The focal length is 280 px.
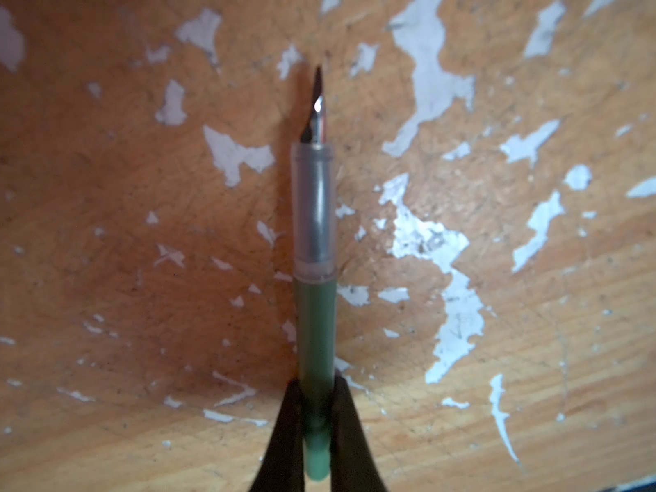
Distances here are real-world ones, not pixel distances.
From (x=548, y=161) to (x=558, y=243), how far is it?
2.4 centimetres

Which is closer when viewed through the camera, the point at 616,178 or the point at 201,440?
the point at 616,178

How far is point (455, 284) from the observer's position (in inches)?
3.34

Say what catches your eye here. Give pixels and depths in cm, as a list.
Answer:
- tabletop (82, 213): 6.4 cm
- green pen (314, 320): 7.5 cm

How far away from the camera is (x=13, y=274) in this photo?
0.068 meters

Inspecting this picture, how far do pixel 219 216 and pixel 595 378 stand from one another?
5.52 inches

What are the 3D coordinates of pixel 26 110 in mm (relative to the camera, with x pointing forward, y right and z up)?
(55, -66, 27)

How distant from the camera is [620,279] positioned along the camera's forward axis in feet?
0.299

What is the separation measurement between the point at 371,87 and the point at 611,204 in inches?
2.91

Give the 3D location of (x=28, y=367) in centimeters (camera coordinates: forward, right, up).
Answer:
(7.9, -9.2, -3.5)

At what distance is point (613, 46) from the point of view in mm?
65

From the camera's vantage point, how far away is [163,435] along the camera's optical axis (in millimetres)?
97

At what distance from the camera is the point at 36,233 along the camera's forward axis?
0.064 metres

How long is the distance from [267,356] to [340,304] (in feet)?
0.095

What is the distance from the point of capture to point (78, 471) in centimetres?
9.9

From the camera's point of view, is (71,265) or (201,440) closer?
(71,265)

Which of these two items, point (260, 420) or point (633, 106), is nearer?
point (633, 106)

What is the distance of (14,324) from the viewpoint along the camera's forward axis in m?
0.073
